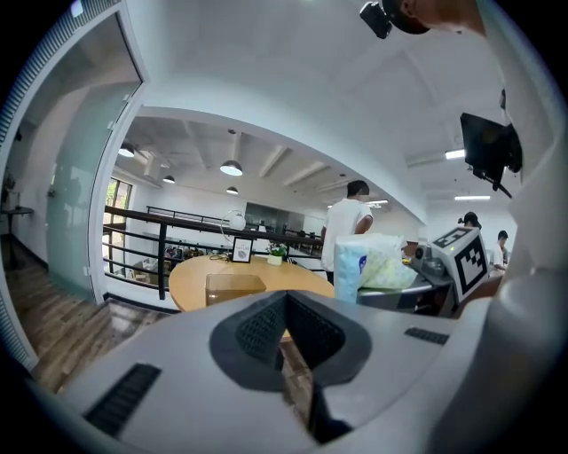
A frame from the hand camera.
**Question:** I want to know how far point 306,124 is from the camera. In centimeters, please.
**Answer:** Around 144 centimeters

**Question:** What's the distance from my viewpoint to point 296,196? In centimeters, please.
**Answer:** Around 679 centimeters

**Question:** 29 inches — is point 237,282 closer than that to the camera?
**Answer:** Yes

